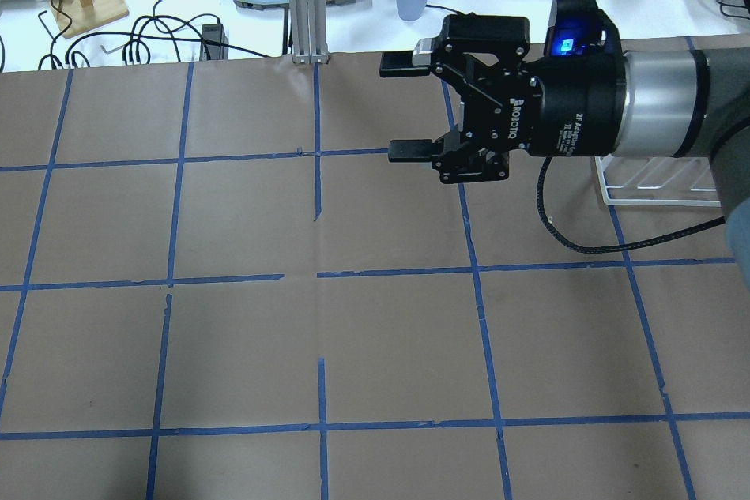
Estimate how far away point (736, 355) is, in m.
0.80
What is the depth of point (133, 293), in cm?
89.2
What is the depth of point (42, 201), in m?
0.97
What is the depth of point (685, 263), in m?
0.86
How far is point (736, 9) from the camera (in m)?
1.18
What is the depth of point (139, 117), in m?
1.04
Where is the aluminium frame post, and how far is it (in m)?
(308, 17), 0.971 m
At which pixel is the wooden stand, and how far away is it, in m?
(73, 17), 1.253 m
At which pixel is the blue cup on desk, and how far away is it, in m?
(408, 9), 1.187 m
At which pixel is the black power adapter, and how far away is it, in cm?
(214, 44), 118.1 cm
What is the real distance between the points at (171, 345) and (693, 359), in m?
0.77
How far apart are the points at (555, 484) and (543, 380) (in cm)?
14.2
